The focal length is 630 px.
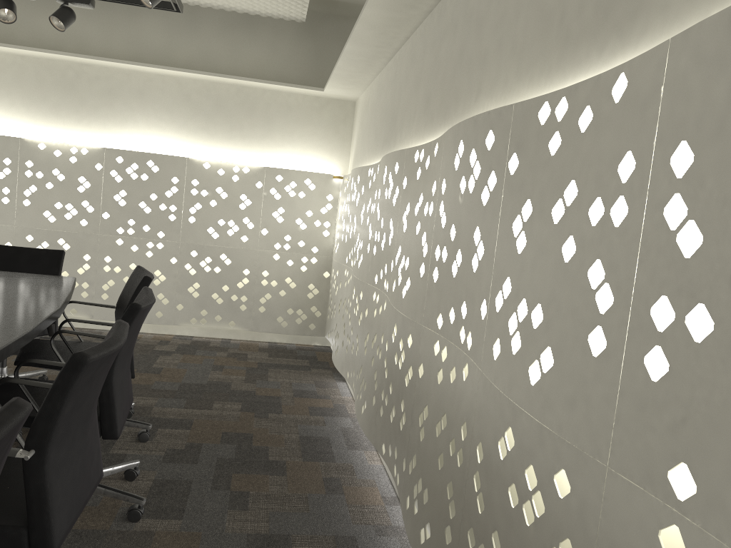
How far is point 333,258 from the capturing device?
16.1 ft

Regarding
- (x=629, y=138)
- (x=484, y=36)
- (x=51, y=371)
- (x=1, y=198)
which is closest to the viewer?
(x=629, y=138)

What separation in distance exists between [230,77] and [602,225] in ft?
13.6

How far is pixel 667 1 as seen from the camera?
1.06 meters

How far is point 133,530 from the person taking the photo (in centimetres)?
208

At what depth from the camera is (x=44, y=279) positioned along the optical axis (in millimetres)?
2942

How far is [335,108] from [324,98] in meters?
0.12

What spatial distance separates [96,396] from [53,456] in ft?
0.64

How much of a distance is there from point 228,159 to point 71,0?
6.30ft

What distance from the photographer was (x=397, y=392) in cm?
243

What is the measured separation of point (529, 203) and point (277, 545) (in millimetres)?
1379

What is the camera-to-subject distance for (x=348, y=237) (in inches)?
171

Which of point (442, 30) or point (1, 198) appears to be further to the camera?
point (1, 198)

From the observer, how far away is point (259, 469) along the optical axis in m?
2.67

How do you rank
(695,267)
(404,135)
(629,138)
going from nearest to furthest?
(695,267), (629,138), (404,135)

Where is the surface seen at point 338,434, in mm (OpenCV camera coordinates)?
(-135, 812, 3193)

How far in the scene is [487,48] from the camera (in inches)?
77.2

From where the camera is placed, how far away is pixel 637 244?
3.14ft

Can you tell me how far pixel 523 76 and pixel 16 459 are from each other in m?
1.65

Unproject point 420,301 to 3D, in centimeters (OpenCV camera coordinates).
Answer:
(19, 10, 220)

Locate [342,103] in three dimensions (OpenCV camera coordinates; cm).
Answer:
(-19, -138, 510)

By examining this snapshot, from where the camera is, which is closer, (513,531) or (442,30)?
(513,531)

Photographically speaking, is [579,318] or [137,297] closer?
[579,318]
